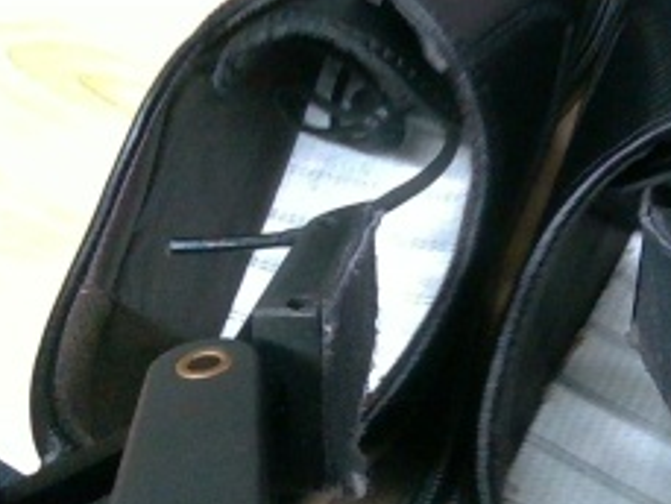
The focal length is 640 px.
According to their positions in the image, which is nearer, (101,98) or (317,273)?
(317,273)

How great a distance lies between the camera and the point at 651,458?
0.533 feet

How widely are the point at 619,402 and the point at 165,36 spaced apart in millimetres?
211

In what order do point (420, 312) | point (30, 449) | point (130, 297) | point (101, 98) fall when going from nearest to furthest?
point (130, 297) < point (420, 312) < point (30, 449) < point (101, 98)

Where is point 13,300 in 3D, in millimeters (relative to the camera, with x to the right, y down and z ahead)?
(-108, 16, 238)

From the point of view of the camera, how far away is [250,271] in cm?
20.2

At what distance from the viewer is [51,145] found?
25.6cm

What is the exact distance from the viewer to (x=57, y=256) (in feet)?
0.785

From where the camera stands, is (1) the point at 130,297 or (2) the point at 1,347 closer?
(1) the point at 130,297

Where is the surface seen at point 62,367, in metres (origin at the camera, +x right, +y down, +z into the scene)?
(-0.057, 0.025, 0.149)

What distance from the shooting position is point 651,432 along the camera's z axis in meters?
0.164

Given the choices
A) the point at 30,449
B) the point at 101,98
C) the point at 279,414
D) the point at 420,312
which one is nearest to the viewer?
the point at 279,414

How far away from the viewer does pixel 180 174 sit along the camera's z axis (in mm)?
174

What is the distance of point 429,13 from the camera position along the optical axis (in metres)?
0.096

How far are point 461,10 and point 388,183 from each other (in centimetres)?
10.7

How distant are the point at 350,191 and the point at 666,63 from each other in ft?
0.410

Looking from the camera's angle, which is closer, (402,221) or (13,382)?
(402,221)

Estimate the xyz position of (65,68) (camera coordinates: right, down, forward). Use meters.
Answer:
(-0.103, -0.072, 0.266)

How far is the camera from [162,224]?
17.4 cm

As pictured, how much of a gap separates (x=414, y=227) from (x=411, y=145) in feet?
0.086

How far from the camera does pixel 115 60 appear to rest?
0.855 feet

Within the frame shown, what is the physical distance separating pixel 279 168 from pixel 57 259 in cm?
8.8

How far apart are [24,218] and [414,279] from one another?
0.144 metres
